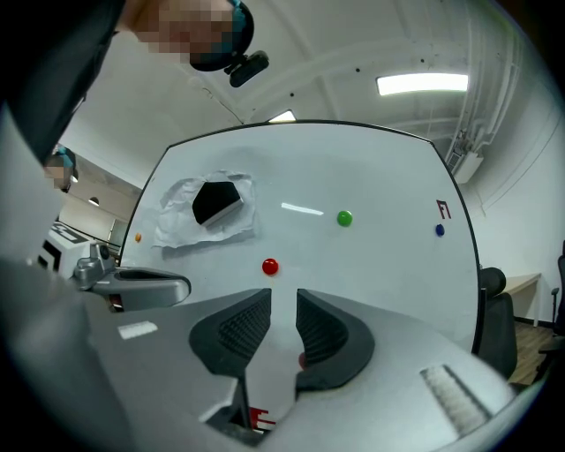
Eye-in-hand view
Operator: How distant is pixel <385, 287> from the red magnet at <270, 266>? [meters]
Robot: ~0.221 m.
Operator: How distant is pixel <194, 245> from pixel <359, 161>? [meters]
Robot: ~0.465 m.
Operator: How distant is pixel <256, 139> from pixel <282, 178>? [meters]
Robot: ~0.201 m.
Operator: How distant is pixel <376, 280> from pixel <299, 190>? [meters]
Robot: ~0.242 m.
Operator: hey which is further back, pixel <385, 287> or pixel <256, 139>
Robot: Pixel <256, 139>.
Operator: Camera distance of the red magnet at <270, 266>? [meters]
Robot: ~0.236 m.
